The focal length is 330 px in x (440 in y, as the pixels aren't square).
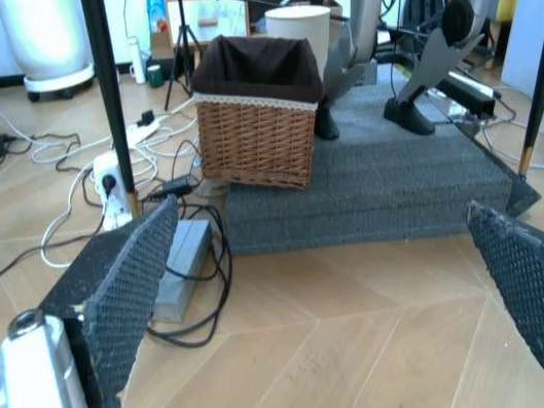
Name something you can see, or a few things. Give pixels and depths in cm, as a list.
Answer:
- basket (258, 119): 82.4 cm

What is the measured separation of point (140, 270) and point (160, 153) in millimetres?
1393

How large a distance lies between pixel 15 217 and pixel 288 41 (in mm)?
1038

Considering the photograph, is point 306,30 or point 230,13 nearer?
point 306,30

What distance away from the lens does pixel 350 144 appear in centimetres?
106.6

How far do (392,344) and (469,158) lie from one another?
0.53 m

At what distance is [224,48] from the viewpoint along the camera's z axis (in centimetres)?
112.0

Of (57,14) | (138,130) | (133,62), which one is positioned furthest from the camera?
(133,62)

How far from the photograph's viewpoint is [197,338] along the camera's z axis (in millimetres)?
732

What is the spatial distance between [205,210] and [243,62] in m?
0.40

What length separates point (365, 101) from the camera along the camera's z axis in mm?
1337

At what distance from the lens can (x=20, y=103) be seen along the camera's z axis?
2.13 metres

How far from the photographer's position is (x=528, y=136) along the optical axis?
3.094 ft

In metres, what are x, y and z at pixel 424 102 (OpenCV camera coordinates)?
(0.604, -0.304, 1.279)

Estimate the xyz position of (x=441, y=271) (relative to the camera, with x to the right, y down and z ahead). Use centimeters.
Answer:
(42.3, 12.6, 80.4)

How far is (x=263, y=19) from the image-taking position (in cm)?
212.4

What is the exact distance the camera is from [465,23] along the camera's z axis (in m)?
0.86

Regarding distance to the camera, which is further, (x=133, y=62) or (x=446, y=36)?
(x=133, y=62)
